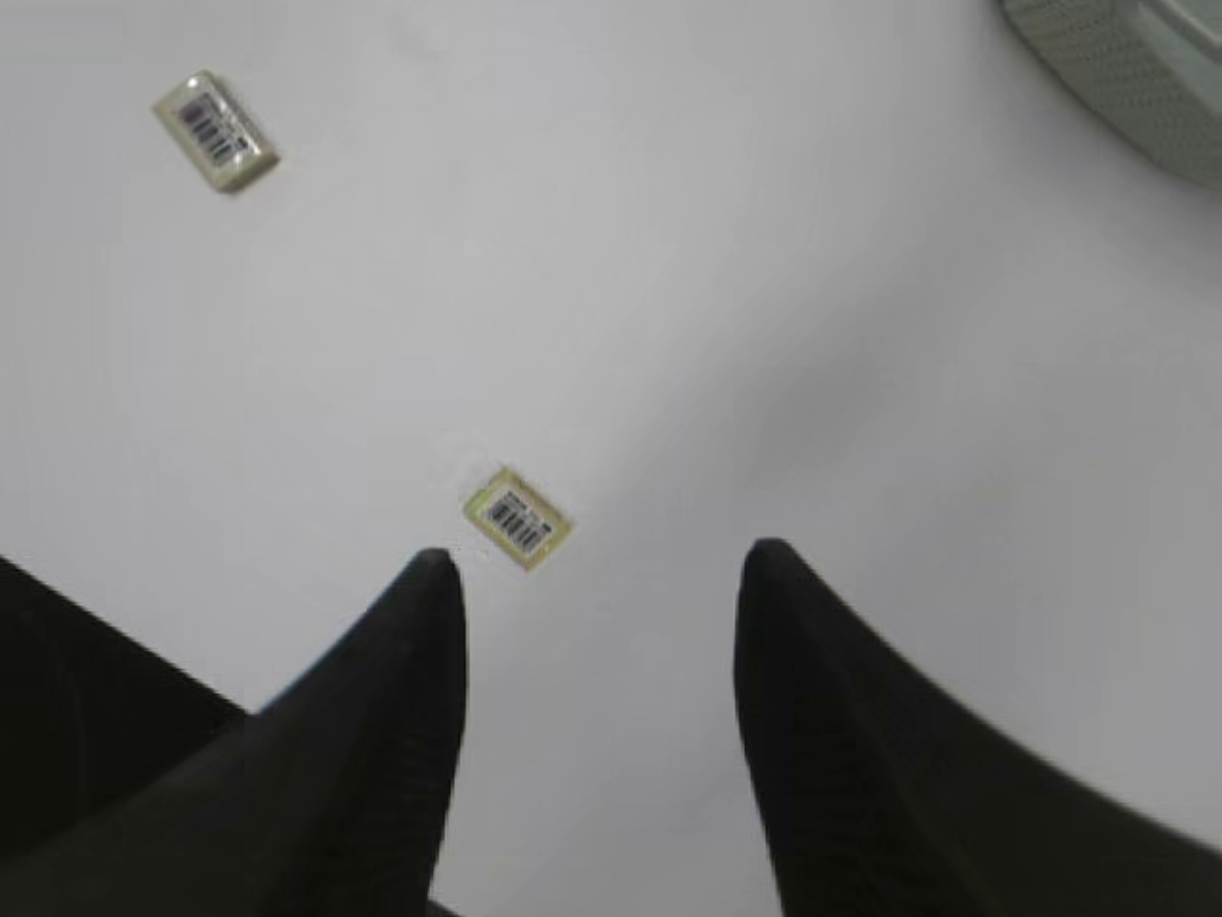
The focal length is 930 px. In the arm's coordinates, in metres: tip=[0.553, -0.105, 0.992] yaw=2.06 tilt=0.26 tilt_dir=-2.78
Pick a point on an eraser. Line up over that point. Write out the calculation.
Eraser: at (516, 516)
Where the gripper would land: (574, 398)
Gap right in the image ≈ -0.021 m
Gap up in the image ≈ -0.039 m
Image right, in the arm's axes = (cos(yaw), sin(yaw)) = (cos(2.06), sin(2.06)) = (-0.470, 0.883)
Image up, in the arm's axes = (-sin(yaw), cos(yaw)) = (-0.883, -0.470)
Move = gap right × image right + gap up × image up = -0.021 × (-0.470, 0.883) + (-0.039) × (-0.883, -0.470) = (0.044, 0.000) m
Goal = tip + move = (0.553, -0.105) + (0.044, 0.000) = (0.597, -0.105) m
Distance to move = √(0.044² + 0.000²) = 0.044 m
Lined up before the move (within 0.02 m)? 0.044 ≥ 0.02, so no
